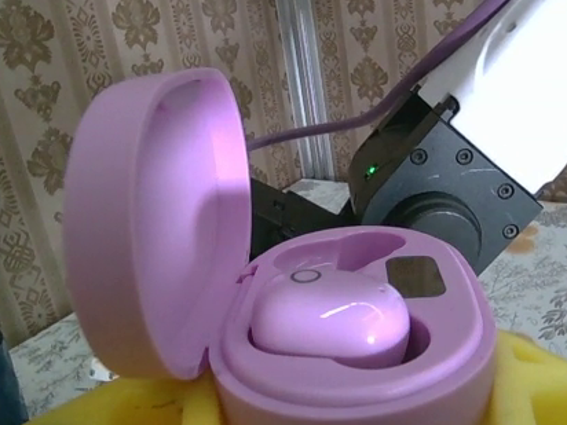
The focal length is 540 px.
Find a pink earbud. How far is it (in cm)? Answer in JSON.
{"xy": [347, 318], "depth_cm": 6.6}
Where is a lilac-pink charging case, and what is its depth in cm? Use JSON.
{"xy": [163, 284], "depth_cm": 7.6}
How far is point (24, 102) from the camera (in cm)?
54.1
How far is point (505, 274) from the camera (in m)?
0.55
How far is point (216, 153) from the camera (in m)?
0.10
